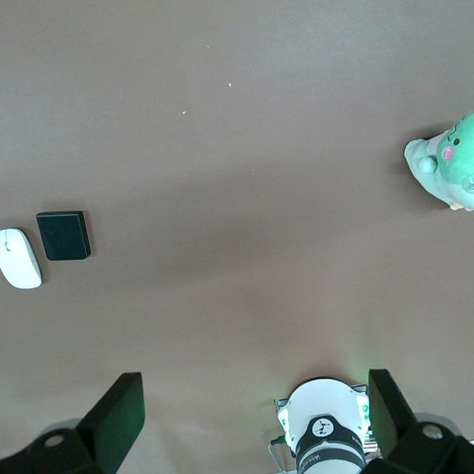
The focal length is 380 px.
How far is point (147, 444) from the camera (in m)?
0.821
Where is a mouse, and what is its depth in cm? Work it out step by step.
Pixel: (15, 258)
Edges: (3, 229), (29, 288)
Span in pixels = √((29 - 3)² + (288 - 229)²) = 64 px
Actual span ≈ 11.3 cm
Depth = focal length · actual span / span in pixels = 380 · 11.3 / 64 = 67.1 cm
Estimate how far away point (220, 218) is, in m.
0.648
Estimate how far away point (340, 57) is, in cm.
56.3
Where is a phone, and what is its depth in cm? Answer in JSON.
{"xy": [64, 235], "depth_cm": 64.3}
